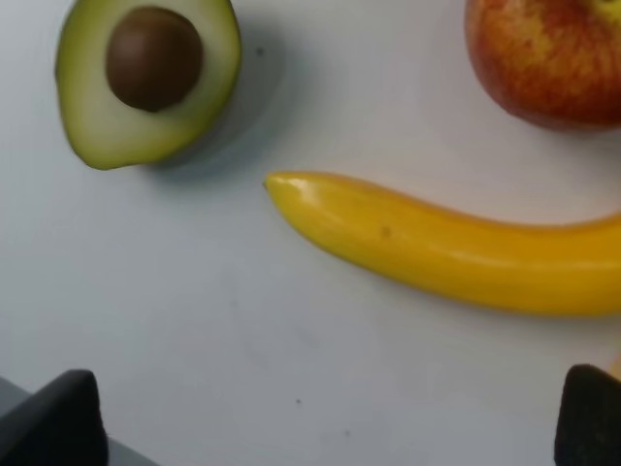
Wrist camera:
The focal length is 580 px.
> Which horizontal and vertical shift centers the end effector on the avocado? Spell it out.
sixty-three millimetres left, then forty-six millimetres up
> Is the closest approach of the TCP's axis to the banana within 30 millimetres?
no
> What is the remaining forward travel for the fingers to reach the avocado? Spell it out.
one hundred twenty millimetres
> If the hand keeps moving straight where it points, how far until the fingertips are level with the banana? Spell it out.
one hundred three millimetres
